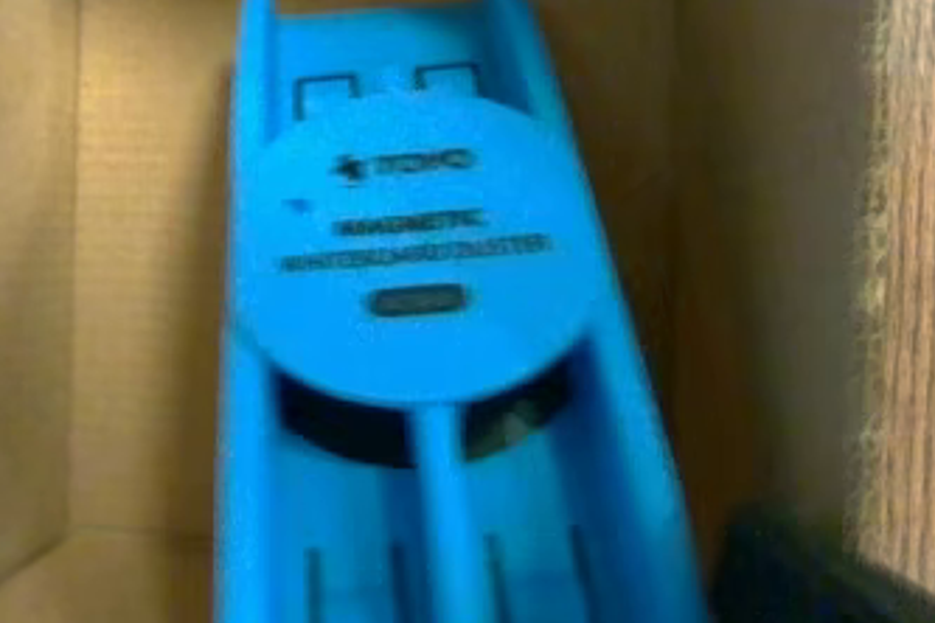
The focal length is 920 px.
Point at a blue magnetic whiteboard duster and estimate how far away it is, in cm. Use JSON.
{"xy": [456, 571], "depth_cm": 9.2}
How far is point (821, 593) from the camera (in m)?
0.076
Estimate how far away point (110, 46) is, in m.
0.205
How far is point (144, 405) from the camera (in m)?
0.203
